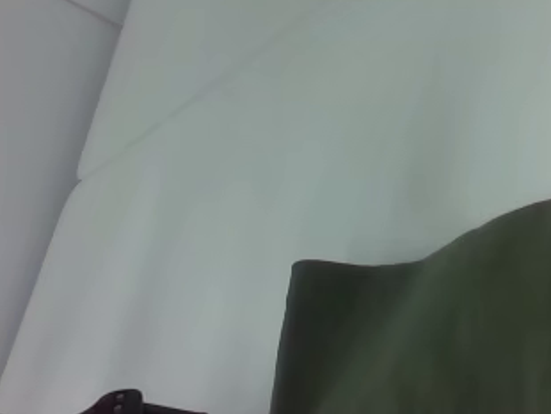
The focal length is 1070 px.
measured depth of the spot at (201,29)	86.3 centimeters
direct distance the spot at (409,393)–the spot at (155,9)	73.5 centimeters
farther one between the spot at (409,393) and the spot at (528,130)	the spot at (528,130)
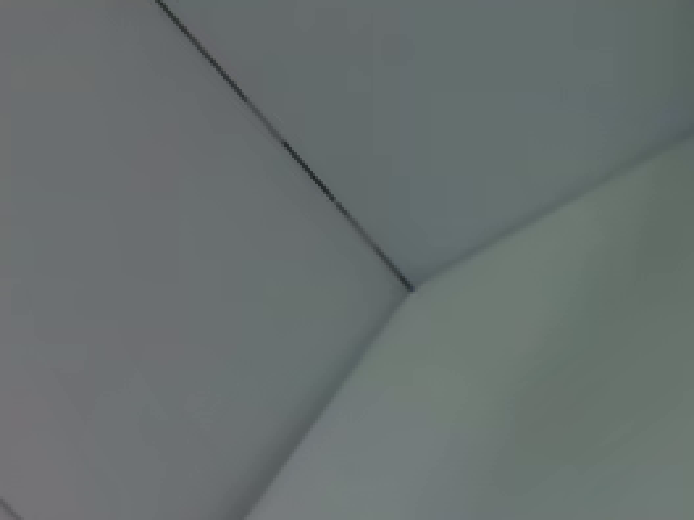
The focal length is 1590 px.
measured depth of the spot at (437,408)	105.3 centimeters
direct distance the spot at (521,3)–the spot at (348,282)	30.4 centimeters
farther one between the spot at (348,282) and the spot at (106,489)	the spot at (348,282)
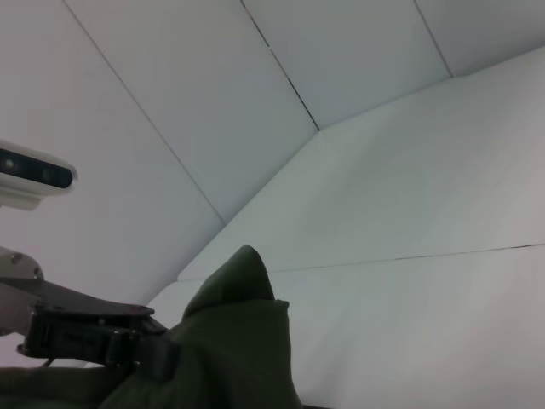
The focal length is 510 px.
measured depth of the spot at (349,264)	66.6 centimeters
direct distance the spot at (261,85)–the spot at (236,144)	16.7 centimeters
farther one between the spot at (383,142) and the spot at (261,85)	the spot at (261,85)
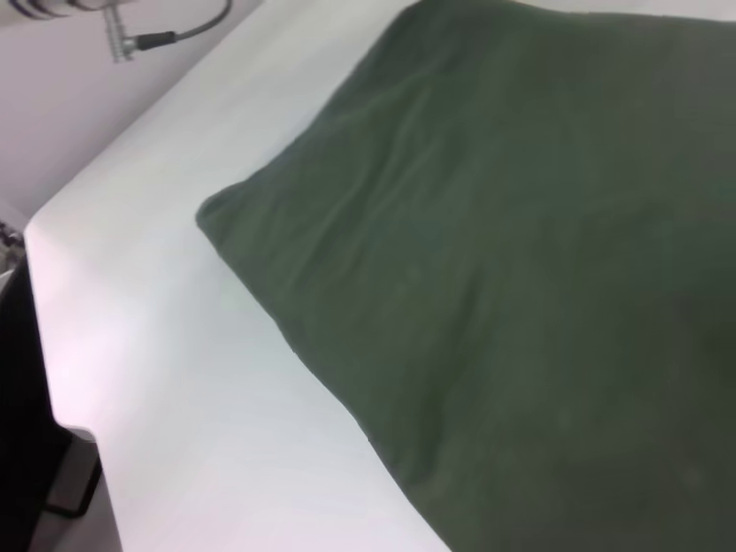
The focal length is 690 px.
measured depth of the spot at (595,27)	34.0 centimeters
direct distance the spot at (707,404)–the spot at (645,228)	7.1 centimeters
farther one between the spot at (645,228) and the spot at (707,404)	the spot at (645,228)
